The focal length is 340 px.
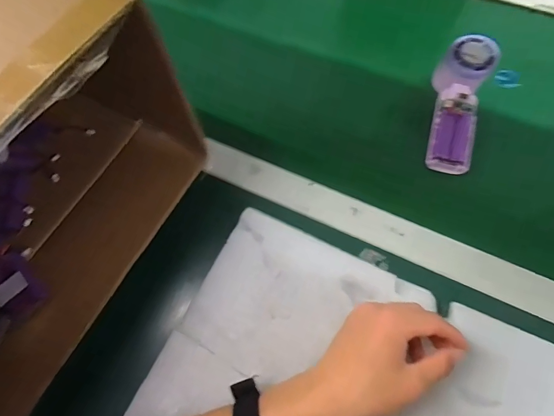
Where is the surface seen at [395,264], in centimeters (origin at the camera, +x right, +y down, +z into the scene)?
(12.4, 5.9, 35.7)

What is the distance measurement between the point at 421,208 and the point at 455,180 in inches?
2.80

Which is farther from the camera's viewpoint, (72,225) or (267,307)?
(72,225)

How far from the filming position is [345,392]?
0.818ft

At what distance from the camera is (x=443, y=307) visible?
334mm

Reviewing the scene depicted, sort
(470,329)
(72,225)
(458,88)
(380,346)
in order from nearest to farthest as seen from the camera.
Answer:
1. (380,346)
2. (470,329)
3. (72,225)
4. (458,88)

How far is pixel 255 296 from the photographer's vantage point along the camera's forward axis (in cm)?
33.5

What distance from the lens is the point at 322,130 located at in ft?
1.953

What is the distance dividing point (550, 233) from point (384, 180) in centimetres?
24.9

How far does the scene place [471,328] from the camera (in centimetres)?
31.3

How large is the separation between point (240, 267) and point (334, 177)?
12.89 inches

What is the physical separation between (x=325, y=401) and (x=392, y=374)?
53 mm

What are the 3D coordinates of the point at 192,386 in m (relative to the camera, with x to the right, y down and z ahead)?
(-0.076, 0.160, 0.305)

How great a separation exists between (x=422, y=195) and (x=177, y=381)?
487 mm

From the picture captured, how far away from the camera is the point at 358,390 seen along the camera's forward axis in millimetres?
249

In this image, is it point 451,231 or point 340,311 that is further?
point 451,231

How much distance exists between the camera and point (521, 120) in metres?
0.516

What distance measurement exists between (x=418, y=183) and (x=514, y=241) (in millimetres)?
167

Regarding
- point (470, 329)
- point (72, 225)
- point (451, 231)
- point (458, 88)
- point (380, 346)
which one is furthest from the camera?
point (451, 231)

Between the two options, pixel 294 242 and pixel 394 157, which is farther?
pixel 394 157

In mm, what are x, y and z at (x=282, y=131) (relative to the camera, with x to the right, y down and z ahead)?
(10, -130, 573)

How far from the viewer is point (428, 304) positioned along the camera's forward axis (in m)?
0.325

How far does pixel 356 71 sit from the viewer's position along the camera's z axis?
1.898 feet
